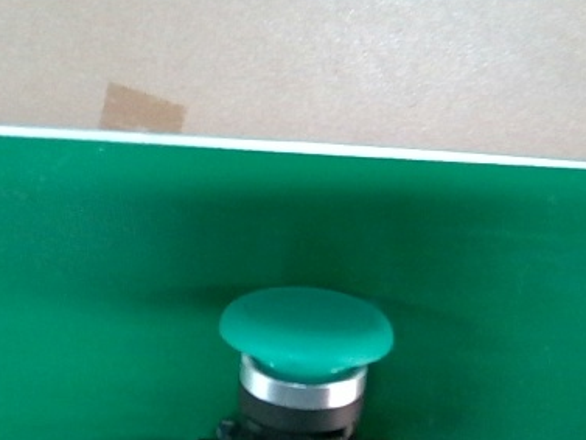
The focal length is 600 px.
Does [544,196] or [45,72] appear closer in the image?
[544,196]

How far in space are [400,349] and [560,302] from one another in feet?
0.13

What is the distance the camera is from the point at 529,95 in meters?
0.20

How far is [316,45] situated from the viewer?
0.21 metres

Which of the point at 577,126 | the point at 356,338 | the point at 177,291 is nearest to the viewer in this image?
the point at 356,338

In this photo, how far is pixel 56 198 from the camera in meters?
0.15

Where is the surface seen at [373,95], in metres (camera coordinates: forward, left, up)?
(0.208, -0.028, 0.042)

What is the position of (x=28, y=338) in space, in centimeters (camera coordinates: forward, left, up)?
(16.2, 7.0, -3.1)

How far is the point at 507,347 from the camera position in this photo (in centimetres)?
14.4

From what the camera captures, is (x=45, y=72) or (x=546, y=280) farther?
(x=45, y=72)

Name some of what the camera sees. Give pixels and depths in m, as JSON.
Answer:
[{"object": "dark green mushroom-capped push button", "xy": [303, 350], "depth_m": 0.126}]

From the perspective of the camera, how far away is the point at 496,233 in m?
0.14

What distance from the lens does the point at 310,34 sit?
0.21 meters

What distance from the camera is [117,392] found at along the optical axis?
16.0 centimetres

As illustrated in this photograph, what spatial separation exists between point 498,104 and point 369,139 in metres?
0.04

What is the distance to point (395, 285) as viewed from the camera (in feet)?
0.48

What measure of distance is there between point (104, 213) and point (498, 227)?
0.10 metres
